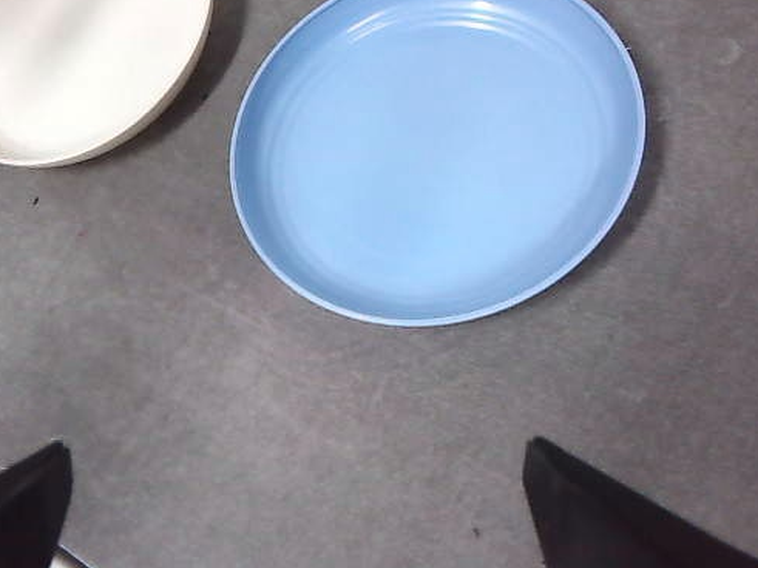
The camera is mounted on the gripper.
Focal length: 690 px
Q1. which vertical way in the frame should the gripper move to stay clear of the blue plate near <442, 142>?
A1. down

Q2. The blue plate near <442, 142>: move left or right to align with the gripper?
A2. left

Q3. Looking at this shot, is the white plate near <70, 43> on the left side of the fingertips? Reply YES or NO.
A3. YES

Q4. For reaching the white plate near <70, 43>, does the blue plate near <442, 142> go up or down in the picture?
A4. up

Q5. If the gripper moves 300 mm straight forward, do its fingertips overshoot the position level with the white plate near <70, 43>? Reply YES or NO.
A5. NO

